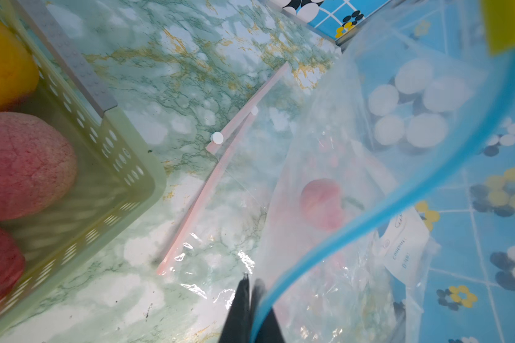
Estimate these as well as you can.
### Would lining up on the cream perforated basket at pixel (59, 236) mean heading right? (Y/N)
N.

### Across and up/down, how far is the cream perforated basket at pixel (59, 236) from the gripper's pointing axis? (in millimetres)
To center the cream perforated basket at pixel (59, 236) on the tool axis, the gripper moves 158 millimetres to the left and 35 millimetres down.

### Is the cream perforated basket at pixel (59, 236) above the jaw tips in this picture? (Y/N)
Y.

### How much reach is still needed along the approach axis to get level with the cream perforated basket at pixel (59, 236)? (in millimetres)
The cream perforated basket at pixel (59, 236) is 71 millimetres ahead.

